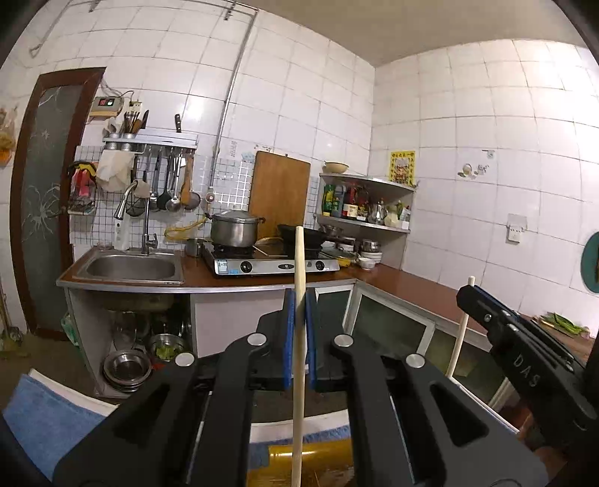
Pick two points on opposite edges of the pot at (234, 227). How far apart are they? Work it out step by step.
Actual span ≈ 23.1 cm
Edge pixels: (211, 223), (257, 232)
Span in the image = √((257 - 211)² + (232 - 223)²) = 47 px
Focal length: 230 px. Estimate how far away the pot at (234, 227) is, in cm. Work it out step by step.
Depth = focal length · actual span / span in the image = 230 · 23.1 / 47 = 113.0 cm
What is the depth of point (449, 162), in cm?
132.8
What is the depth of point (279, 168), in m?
1.528
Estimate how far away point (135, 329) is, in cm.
98.7
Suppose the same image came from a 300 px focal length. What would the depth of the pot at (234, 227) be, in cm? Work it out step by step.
Depth = focal length · actual span / span in the image = 300 · 23.1 / 47 = 147.4 cm
